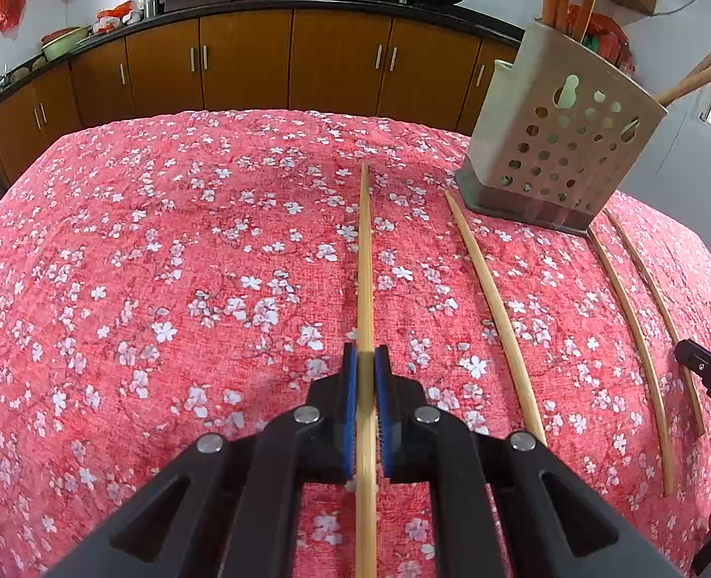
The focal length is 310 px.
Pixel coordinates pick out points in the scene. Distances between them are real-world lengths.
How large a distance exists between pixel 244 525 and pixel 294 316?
0.101 meters

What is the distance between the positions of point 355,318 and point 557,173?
17.3 cm

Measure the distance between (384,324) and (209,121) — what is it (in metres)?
0.265

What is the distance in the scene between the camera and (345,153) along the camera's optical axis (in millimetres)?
234

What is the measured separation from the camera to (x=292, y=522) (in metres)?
0.049

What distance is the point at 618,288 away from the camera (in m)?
0.180

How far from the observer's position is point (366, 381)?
0.386 ft

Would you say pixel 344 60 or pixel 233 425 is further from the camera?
pixel 344 60

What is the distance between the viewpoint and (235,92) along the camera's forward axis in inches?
40.58

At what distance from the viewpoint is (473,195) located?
8.06 inches

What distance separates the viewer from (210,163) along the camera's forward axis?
207 mm

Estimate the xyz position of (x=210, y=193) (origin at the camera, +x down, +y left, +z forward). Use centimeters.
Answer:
(-6.3, 9.8, 18.6)

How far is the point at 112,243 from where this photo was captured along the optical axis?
14.9cm

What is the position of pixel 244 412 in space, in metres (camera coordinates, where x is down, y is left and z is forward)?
(0.048, 0.043, 0.109)

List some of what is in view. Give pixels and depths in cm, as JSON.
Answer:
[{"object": "floral tabletop", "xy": [162, 279], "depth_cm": 14.0}, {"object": "perforated utensil holder", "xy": [557, 152], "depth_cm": 16.1}]

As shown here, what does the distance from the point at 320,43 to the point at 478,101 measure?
71.7 centimetres

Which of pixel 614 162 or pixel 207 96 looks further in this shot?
pixel 207 96
